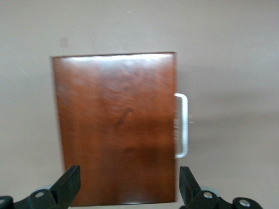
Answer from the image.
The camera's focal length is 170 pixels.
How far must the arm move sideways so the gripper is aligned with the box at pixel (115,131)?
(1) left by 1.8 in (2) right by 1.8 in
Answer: 1
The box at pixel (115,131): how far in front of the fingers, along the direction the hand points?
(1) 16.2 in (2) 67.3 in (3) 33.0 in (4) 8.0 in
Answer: 4
